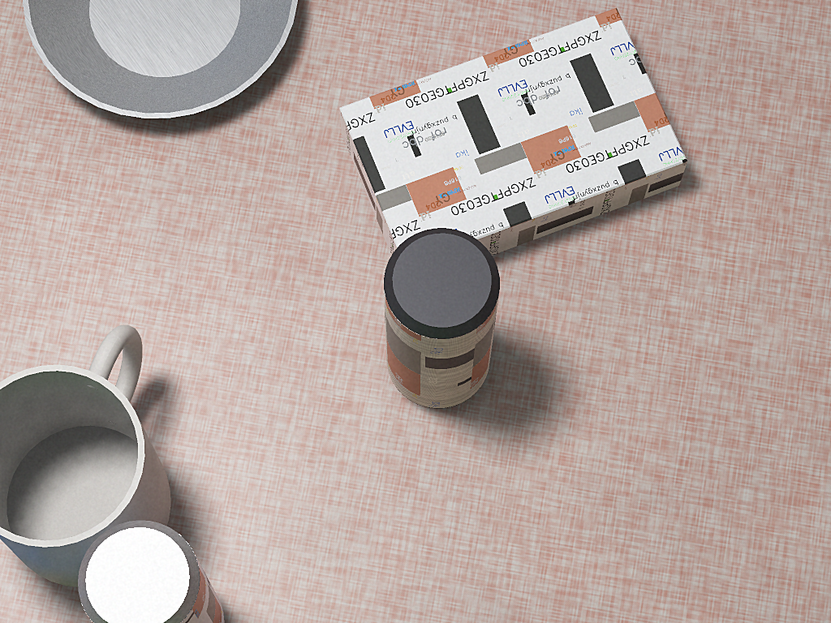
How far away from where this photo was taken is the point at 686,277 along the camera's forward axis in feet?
3.54

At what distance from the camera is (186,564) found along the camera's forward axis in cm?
89.7

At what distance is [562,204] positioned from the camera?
1050mm

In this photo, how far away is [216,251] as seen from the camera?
108.1 centimetres

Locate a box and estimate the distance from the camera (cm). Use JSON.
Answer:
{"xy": [516, 139], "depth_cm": 106.1}

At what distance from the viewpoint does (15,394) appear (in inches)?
38.01

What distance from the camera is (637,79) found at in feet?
3.51

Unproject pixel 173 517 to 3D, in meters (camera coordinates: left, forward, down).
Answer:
(0.122, 1.039, 0.104)

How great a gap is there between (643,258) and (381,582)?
21.9 centimetres

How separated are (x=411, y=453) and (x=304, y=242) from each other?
12.7 cm

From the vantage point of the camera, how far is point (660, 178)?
1.07 metres

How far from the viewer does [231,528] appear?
3.404 ft

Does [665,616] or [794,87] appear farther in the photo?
[794,87]

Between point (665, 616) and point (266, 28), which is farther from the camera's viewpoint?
point (266, 28)

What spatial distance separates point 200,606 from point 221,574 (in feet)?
0.38

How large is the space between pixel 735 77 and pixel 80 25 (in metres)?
0.35

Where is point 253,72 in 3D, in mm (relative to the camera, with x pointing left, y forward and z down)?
(85, 1086, -126)
